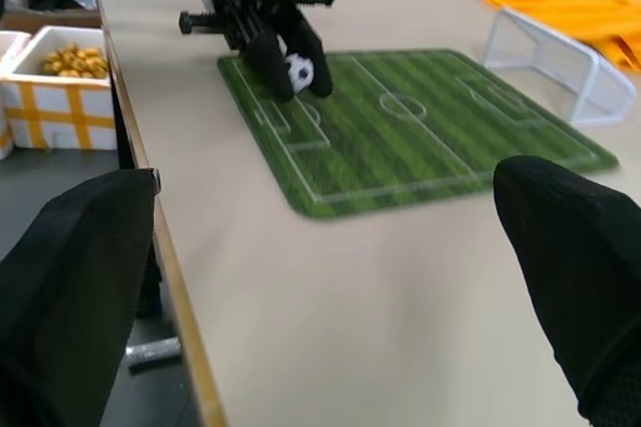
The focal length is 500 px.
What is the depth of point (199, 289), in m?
0.204
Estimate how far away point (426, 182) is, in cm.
28.8
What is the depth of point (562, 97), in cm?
43.0
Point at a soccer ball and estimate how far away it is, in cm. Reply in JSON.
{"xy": [301, 68], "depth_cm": 32.0}
